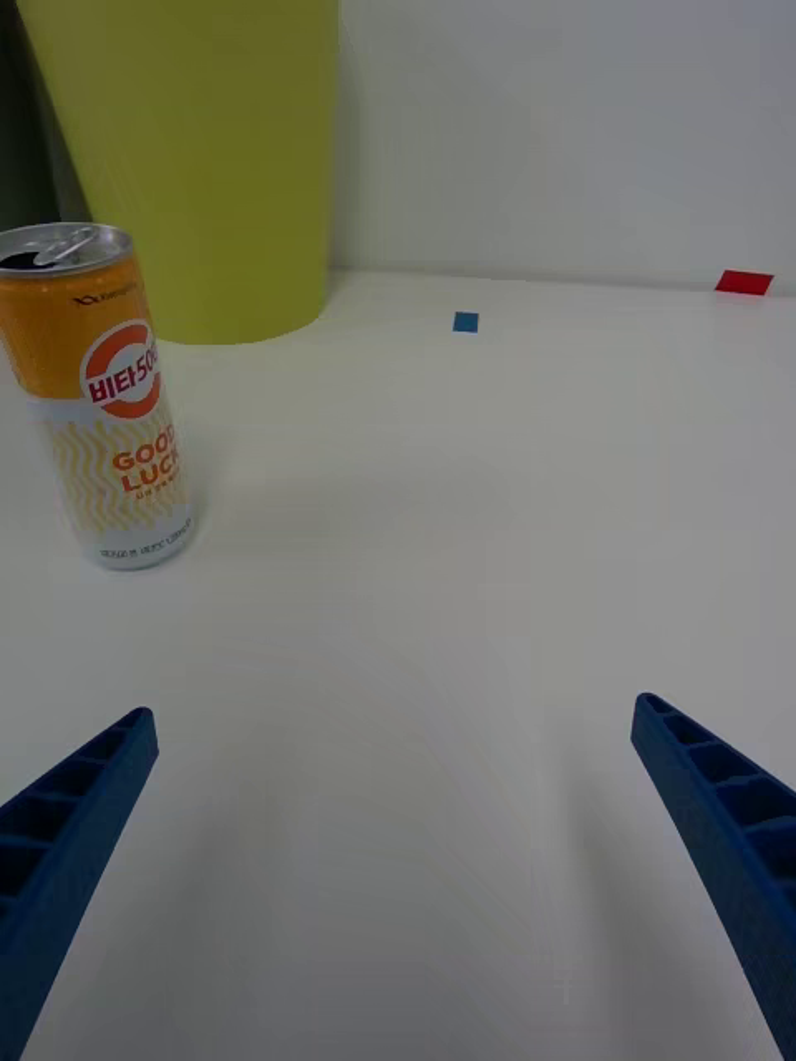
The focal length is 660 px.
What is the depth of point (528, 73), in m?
0.49
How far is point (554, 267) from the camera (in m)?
0.58
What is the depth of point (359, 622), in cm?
26.8
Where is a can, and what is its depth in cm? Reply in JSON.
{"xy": [75, 322], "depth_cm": 21.2}
